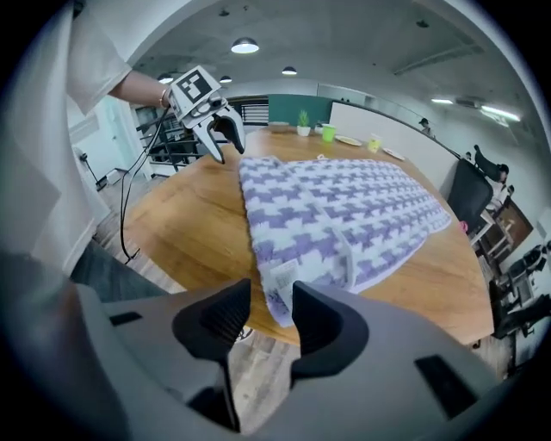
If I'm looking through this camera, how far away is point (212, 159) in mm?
~383 millimeters
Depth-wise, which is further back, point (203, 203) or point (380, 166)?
Point (380, 166)
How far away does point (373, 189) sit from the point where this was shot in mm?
~270 millimeters
